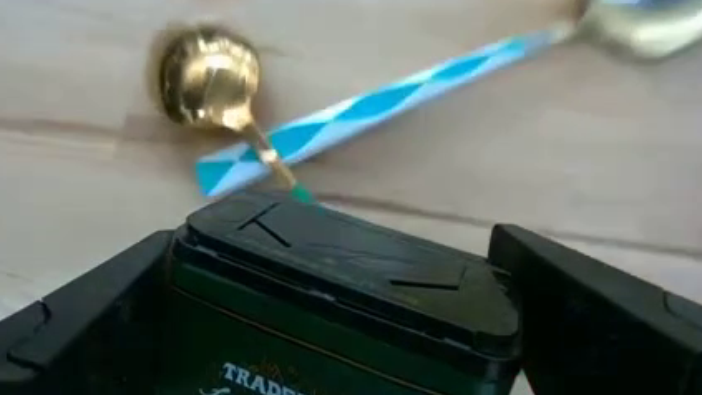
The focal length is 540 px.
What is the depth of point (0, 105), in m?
0.23
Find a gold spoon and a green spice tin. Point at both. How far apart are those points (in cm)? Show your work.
Gold spoon: pixel (204, 60), depth ~ 20.6 cm
Green spice tin: pixel (341, 346), depth ~ 8.1 cm
Difference across the image ~ 7.9 cm
Depth difference = 20.6 - 8.1 = 12.5 cm
Distance = sqrt(difference across the image**2 + depth difference**2) = sqrt(7.9**2 + 12.5**2) = 14.8 cm
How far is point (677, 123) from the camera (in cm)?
17.5
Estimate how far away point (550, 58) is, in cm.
18.9
